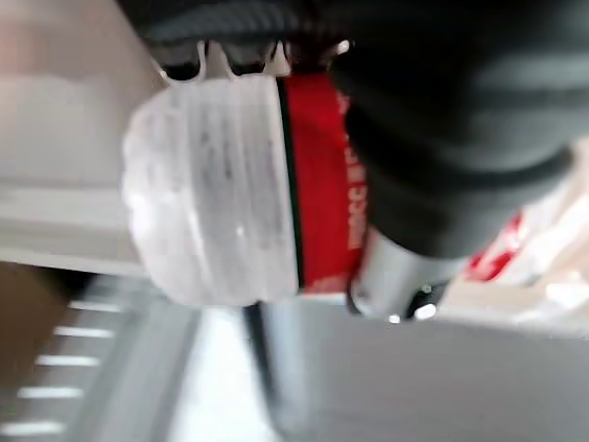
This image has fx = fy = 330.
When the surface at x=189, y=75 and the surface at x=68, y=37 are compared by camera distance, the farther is the surface at x=68, y=37.
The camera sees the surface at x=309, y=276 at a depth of 96 mm.
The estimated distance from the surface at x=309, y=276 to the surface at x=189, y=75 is 89 mm.
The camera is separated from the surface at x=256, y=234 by 87 mm.
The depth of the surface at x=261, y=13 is 68 mm.
